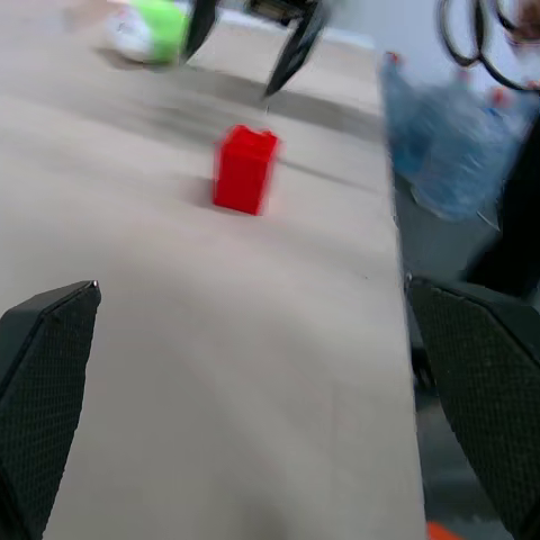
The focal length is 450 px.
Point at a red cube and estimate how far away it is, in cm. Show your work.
Pixel: (243, 168)
Edge pixels: (233, 209), (253, 129)
Size in the image = √((253 - 233)² + (209 - 129)²) = 82 px
Real size ≈ 4.7 cm
Distance from the camera = focal length × real size / size in the image = 450 × 4.7 / 82 = 25.8 cm
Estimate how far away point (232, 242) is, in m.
0.242
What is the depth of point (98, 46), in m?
0.470
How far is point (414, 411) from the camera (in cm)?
17.5
